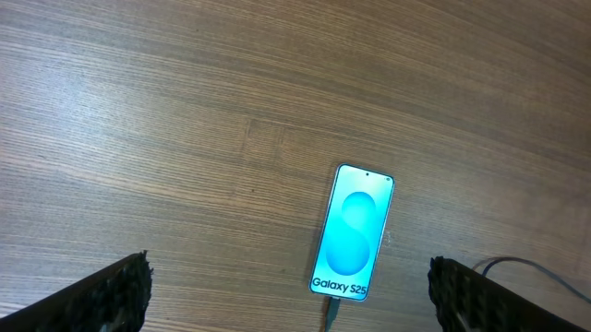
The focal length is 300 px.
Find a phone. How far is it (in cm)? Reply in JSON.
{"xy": [362, 193], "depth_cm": 33.5}
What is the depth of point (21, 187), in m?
0.276
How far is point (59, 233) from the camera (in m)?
0.283
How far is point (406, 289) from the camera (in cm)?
35.8
